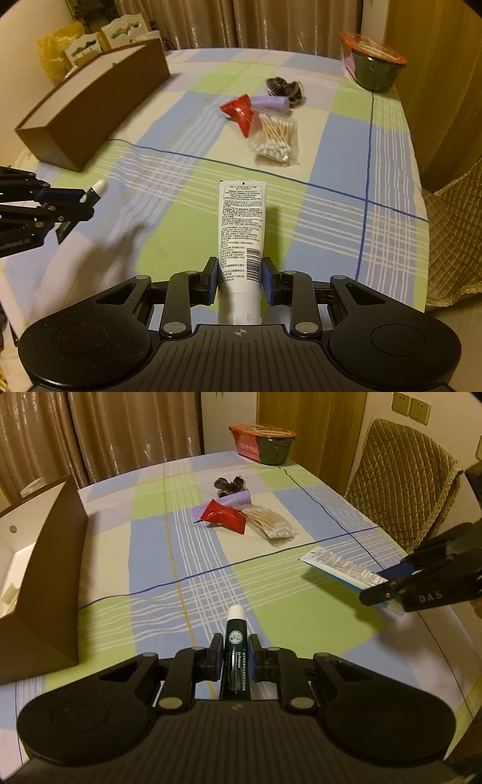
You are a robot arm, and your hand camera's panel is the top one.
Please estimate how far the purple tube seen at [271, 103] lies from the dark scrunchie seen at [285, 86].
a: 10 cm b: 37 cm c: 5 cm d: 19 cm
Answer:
c
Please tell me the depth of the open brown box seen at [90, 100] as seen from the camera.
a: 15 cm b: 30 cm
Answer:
b
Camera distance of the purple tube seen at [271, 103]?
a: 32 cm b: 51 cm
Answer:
a
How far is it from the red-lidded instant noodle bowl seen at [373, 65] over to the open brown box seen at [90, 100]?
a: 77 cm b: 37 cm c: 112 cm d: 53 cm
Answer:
d
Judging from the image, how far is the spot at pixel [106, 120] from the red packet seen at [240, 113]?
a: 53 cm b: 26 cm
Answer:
b
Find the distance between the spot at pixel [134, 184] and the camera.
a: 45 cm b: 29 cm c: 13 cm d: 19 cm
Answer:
b
